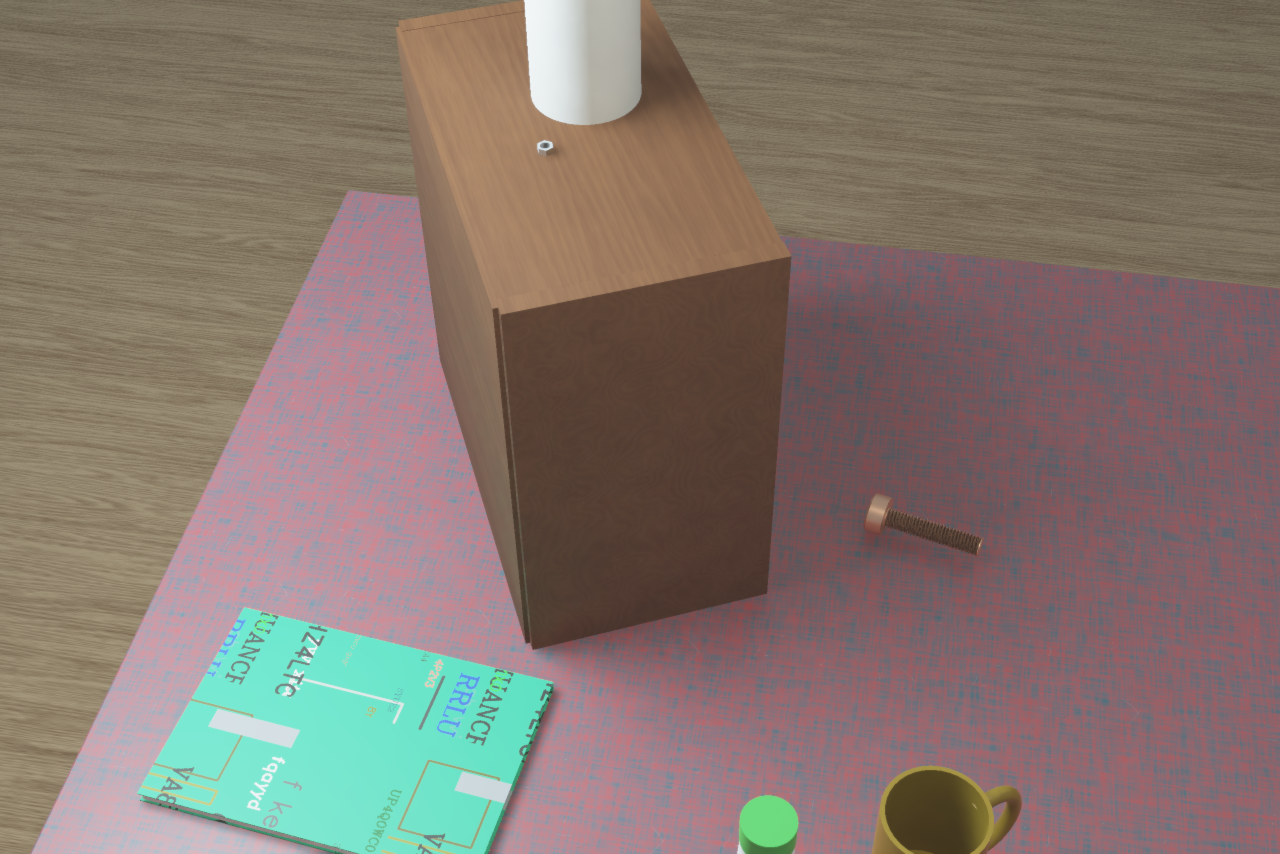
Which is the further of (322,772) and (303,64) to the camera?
(303,64)

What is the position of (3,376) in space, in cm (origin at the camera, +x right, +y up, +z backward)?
(-94.5, 7.5, -247.8)

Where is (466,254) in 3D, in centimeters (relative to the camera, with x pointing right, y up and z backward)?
(-11.0, 10.9, -105.6)

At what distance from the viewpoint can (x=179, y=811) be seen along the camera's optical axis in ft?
3.698

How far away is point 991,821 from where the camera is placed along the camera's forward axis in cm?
100.2

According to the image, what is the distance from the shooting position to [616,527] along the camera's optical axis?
3.761 ft

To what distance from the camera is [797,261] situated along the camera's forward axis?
4.971ft

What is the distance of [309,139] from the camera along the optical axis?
2.877 meters

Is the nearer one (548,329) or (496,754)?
(548,329)

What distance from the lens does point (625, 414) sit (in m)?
1.070

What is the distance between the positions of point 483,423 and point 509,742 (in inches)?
8.78

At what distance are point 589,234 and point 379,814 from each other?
1.351ft

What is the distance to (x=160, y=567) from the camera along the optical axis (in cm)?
222.1

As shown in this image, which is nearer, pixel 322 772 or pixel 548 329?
pixel 548 329

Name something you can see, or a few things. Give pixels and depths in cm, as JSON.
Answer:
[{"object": "bolt", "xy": [917, 526], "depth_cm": 126.9}]

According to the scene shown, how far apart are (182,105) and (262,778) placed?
2.063 metres

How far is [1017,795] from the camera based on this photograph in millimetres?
1040

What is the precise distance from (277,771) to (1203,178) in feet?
6.969
